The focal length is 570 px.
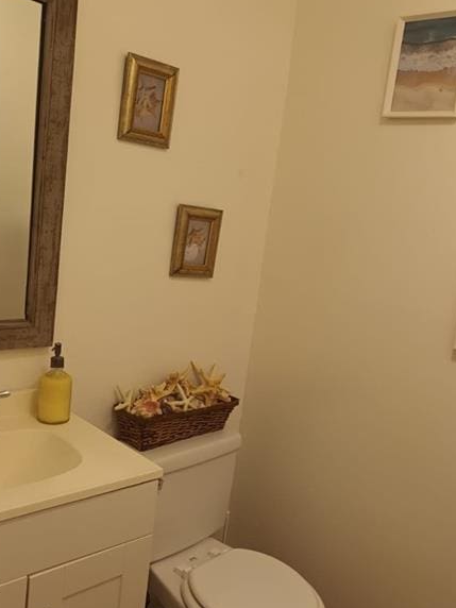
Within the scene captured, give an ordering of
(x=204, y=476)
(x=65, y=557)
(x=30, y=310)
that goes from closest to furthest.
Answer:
(x=65, y=557) → (x=30, y=310) → (x=204, y=476)

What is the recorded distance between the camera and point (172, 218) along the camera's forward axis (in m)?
1.72

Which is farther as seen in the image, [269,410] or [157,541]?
[269,410]

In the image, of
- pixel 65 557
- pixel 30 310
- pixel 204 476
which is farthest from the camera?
pixel 204 476

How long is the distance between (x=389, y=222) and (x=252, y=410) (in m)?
0.84

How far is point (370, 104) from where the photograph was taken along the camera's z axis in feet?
5.68

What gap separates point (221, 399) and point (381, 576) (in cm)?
73

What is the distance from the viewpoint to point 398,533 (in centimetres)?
169

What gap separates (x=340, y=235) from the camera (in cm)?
181

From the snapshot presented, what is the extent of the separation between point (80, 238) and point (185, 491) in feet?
2.64

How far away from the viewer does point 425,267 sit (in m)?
1.62

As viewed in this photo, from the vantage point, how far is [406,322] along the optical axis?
166 centimetres

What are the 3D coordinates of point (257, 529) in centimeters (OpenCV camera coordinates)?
(11, 83, 208)

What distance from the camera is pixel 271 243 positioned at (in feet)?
6.59

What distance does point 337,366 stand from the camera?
1.82 m

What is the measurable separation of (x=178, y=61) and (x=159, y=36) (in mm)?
83

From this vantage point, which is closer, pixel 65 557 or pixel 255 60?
pixel 65 557

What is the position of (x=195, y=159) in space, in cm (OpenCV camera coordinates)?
(-10, -44, 174)

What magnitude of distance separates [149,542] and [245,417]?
0.86 m

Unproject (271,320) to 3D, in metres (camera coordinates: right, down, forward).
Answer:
(0.15, 0.06, 2.01)

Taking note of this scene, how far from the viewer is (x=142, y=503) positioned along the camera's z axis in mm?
1254

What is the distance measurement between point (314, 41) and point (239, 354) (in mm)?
1081

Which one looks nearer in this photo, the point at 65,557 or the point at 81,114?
the point at 65,557
